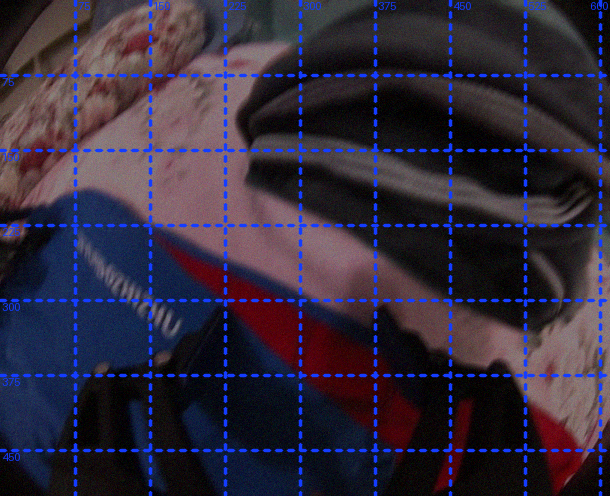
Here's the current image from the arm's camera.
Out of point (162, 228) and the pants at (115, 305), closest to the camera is the pants at (115, 305).
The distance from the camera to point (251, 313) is 11 cm.
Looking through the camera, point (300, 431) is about 8 cm away.
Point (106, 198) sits 14 cm from the camera.
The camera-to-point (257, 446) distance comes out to 8 cm.
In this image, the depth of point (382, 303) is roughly 12 cm.
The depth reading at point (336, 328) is 11 cm.
